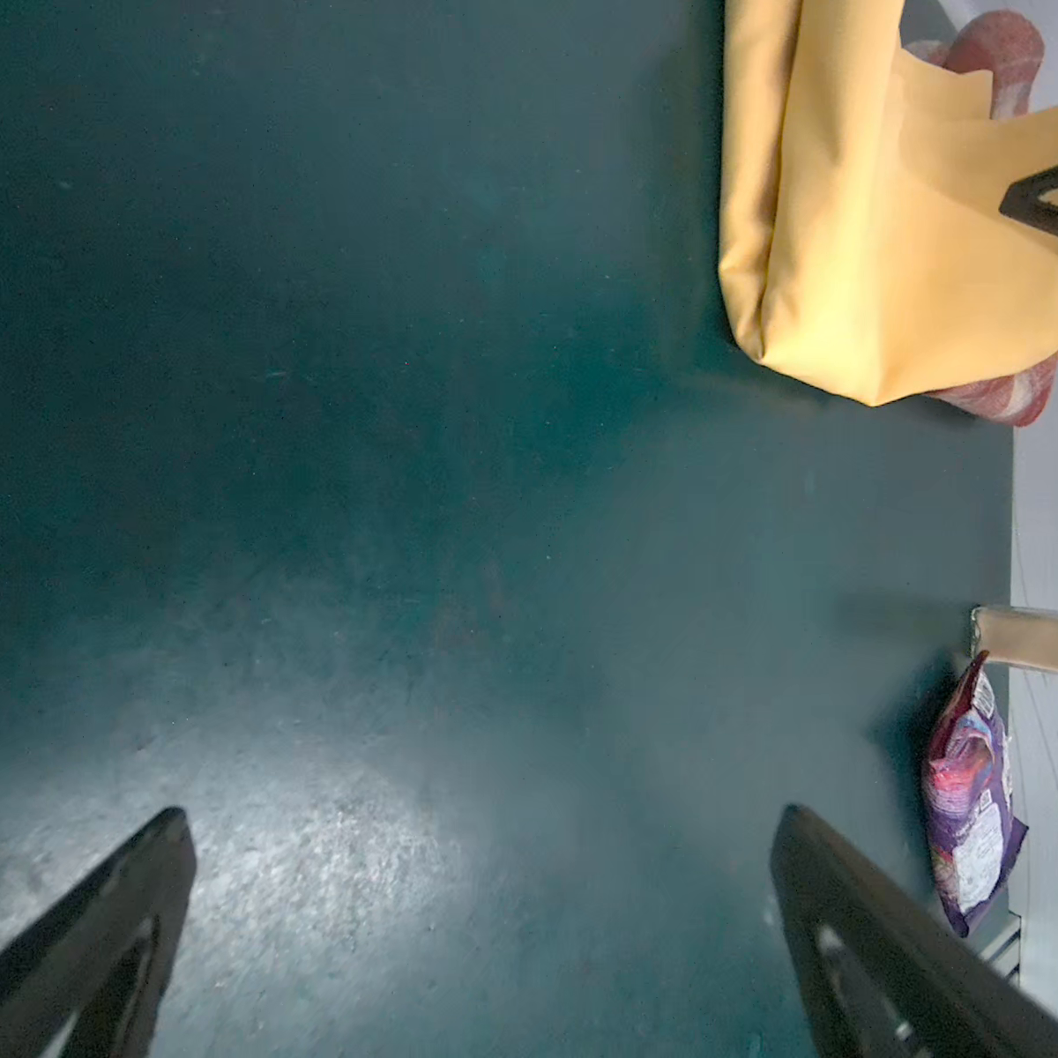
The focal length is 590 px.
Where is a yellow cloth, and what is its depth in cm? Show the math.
Position in the image: (892, 292)
Opposite edges: (896, 397), (906, 53)
Size in the image = √((906 − 896)² + (397 − 53)²) = 344 px
Real size ≈ 18.8 cm
Distance from the camera = focal length × real size ÷ size in the image = 590 × 18.8 ÷ 344 = 32.2 cm
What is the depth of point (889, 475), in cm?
40.2
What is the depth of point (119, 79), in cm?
14.7
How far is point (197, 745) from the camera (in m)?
0.156
